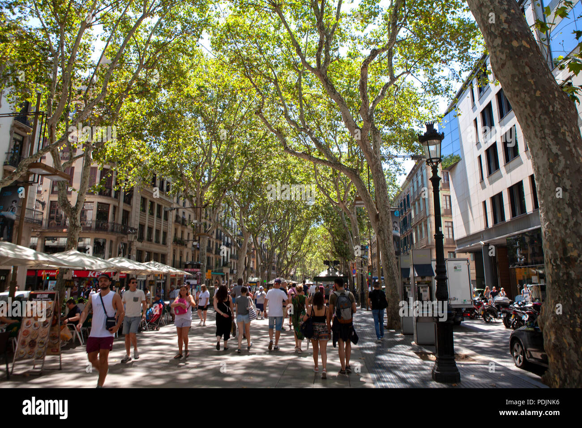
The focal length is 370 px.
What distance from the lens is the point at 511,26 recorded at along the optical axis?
4961 millimetres

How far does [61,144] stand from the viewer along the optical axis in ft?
35.8

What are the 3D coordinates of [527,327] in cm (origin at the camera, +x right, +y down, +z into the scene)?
(506, 243, 789)

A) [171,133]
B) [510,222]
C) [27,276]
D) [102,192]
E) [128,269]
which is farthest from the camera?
[102,192]

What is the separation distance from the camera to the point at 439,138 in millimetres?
7711

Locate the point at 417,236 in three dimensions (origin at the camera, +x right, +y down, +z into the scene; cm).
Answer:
(1585, 283, 4622)

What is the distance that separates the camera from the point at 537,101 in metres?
4.72

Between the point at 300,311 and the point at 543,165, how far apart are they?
6.50 metres

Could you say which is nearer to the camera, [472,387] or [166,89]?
[472,387]

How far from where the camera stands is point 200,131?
2478 centimetres

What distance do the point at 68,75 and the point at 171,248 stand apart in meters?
34.4

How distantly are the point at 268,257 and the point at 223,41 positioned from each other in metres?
29.2

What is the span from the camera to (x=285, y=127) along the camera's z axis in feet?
77.7

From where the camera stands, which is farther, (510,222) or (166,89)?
(510,222)

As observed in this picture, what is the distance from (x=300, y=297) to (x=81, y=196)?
31.6 feet

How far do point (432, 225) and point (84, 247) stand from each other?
112 ft

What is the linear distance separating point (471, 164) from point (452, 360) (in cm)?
2487

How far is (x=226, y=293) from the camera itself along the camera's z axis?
364 inches

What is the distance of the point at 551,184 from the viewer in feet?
15.0

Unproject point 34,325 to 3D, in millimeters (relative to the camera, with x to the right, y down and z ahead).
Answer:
(-5105, 2225, 7344)

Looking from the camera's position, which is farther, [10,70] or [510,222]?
[510,222]

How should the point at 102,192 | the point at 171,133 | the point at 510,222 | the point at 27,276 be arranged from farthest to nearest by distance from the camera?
the point at 102,192, the point at 27,276, the point at 510,222, the point at 171,133

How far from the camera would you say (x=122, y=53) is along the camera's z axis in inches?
566
